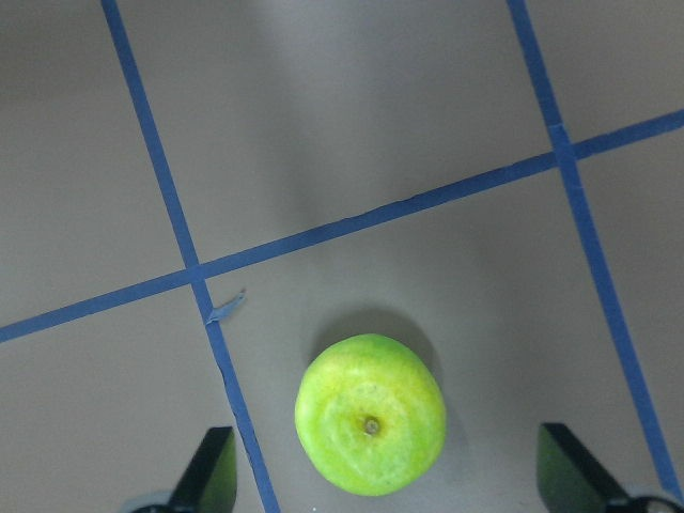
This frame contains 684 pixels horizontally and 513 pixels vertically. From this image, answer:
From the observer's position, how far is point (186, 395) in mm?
317

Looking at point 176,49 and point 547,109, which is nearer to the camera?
point 547,109

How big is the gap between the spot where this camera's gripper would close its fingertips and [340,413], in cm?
8.7

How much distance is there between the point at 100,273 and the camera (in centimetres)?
31.7

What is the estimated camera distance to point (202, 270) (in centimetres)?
31.1

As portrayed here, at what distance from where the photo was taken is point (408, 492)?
304 mm

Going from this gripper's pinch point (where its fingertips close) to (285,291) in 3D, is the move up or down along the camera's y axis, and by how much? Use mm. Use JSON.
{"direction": "up", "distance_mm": 37}

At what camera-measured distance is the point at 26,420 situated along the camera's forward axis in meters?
0.330

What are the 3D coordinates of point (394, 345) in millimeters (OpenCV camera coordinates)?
(28, 48, 273)

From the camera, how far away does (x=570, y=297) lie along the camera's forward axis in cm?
28.8

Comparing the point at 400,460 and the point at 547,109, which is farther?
the point at 547,109

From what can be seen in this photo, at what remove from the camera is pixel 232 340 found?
12.28 inches

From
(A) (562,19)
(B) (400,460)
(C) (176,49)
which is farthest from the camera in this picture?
(C) (176,49)

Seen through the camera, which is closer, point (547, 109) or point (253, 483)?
point (547, 109)

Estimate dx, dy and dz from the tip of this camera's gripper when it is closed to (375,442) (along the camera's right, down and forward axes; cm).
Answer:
(0.3, 3.2, 8.1)

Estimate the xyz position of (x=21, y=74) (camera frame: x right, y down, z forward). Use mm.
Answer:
(-207, -118, 316)

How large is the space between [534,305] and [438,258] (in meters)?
0.062

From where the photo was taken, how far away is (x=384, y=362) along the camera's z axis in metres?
0.252

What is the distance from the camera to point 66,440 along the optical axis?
0.327 m

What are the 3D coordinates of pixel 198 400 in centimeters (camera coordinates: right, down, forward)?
(-9.4, 9.0, 31.6)

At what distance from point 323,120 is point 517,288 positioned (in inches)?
5.99

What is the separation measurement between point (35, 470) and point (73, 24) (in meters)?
0.293

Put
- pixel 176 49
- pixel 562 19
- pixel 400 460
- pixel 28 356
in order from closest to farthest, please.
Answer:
pixel 400 460
pixel 562 19
pixel 176 49
pixel 28 356

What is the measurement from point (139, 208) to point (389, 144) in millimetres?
161

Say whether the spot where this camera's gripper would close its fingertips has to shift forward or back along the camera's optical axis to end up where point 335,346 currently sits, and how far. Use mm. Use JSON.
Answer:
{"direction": "forward", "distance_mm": 110}

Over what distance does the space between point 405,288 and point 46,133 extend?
9.78 inches

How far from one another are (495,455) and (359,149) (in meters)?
0.201
